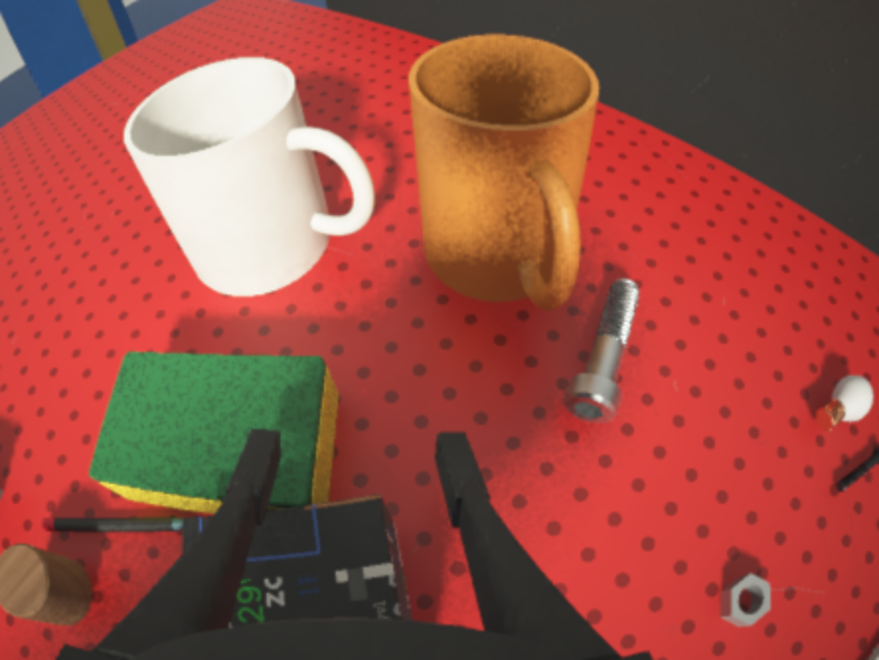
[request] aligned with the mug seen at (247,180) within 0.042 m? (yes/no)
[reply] No
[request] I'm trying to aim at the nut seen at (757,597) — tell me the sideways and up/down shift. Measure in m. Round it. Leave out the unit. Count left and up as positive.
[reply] [-0.16, -0.07]
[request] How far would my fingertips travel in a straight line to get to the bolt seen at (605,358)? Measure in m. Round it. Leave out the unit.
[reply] 0.11
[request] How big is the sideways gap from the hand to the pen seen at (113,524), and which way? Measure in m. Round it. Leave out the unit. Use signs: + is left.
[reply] 0.11
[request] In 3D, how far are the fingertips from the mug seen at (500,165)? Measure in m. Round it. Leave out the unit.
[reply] 0.12
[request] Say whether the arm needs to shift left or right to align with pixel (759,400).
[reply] right
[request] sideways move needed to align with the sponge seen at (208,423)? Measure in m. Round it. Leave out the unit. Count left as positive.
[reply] 0.06
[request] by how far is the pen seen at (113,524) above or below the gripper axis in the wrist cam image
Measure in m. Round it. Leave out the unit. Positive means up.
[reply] -0.06
